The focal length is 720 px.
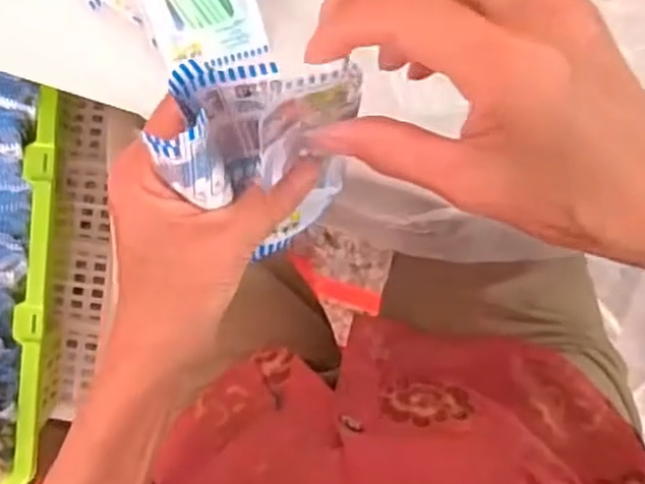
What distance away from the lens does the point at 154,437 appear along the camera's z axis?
1.075ft

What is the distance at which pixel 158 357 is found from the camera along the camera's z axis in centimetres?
30.1

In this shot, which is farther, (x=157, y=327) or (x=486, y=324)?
(x=486, y=324)

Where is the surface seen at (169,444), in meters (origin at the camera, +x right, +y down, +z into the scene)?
(-0.116, 0.153, 0.534)

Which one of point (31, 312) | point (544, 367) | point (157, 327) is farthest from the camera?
point (31, 312)

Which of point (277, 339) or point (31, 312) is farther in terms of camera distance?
point (31, 312)

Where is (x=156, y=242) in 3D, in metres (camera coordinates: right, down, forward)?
(-0.070, 0.000, 0.292)

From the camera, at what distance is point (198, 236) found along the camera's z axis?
293 millimetres

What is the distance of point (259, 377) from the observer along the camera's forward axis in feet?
1.790

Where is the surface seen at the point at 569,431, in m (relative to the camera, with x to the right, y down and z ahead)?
(0.156, 0.122, 0.503)

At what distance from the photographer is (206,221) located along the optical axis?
295 millimetres

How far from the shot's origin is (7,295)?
0.662 metres

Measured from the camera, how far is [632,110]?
0.767 feet

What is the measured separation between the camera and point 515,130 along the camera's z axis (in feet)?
0.740

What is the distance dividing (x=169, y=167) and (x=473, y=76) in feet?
0.389

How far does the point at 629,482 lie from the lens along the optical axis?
0.483m

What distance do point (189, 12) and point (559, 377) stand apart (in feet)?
1.135

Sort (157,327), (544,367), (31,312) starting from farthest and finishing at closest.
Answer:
(31,312) → (544,367) → (157,327)

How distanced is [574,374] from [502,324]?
5.8 centimetres

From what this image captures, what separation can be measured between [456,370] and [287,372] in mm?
120

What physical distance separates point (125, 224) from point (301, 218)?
8.0 cm

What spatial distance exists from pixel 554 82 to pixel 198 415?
40.1cm
